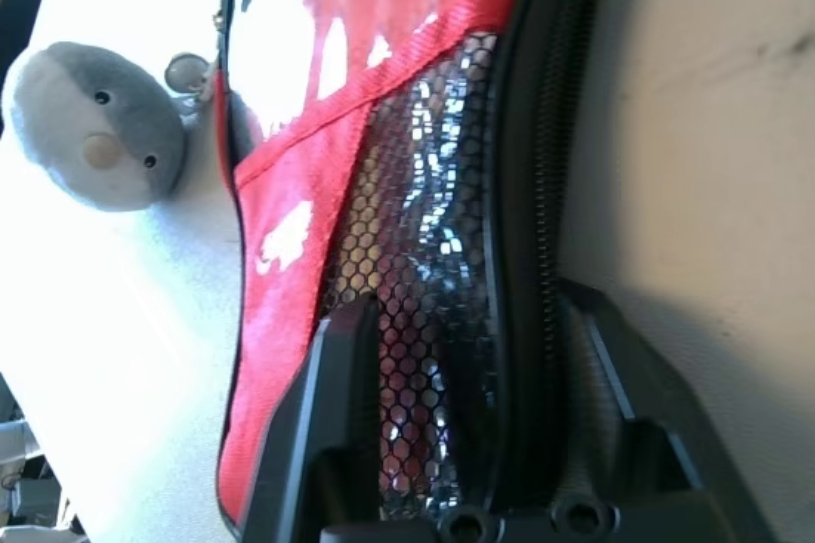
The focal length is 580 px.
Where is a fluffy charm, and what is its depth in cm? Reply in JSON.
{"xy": [96, 125], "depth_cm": 22.3}
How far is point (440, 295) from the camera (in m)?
0.126
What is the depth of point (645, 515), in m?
0.064
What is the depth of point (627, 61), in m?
0.128
